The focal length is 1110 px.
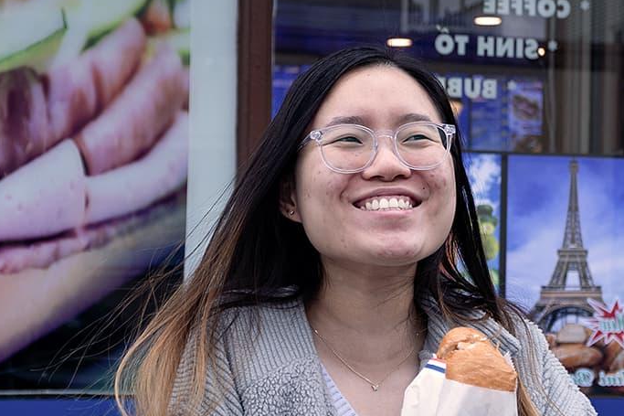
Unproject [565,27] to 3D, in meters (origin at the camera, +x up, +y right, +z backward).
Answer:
(0.70, 0.98, -4.44)

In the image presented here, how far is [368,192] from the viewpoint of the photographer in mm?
1685

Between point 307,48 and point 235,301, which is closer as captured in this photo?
point 235,301

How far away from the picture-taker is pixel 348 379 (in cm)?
176

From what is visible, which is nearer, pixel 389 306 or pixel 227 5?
pixel 389 306

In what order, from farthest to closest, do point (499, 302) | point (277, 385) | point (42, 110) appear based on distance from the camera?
point (42, 110) > point (499, 302) > point (277, 385)

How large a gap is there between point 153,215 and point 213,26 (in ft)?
2.36

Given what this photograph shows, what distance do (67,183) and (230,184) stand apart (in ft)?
1.92

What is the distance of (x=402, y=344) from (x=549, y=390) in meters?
0.25

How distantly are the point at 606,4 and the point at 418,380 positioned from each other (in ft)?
10.9

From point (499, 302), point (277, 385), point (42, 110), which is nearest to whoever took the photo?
point (277, 385)

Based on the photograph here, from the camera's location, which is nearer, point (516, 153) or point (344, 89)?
point (344, 89)

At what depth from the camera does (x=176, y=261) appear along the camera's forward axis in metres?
3.99

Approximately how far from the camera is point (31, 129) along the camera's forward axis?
384 centimetres

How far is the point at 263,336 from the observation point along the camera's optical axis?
69.9 inches

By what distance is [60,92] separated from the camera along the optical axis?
153 inches

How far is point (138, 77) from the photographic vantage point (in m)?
3.97

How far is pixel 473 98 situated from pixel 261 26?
2.92 feet

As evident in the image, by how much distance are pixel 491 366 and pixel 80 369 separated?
2665mm

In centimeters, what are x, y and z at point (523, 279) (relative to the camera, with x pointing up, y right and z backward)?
(-27, 80, -426)

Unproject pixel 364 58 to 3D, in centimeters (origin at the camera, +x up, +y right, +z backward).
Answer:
(24, 8, -178)

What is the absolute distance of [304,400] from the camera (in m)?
1.67

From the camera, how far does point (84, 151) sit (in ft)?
12.8
